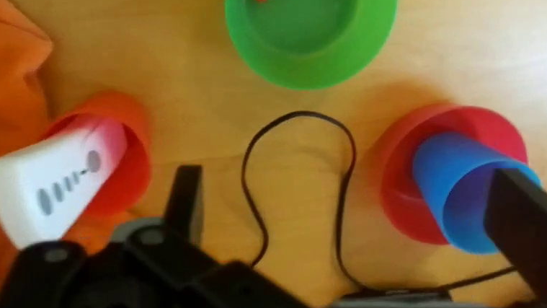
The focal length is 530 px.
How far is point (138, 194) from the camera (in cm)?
35.7
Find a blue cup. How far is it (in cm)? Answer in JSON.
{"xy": [457, 162], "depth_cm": 39.3}
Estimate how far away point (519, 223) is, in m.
0.142
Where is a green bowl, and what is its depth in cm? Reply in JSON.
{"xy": [309, 36], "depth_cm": 41.3}
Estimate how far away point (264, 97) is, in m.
0.432
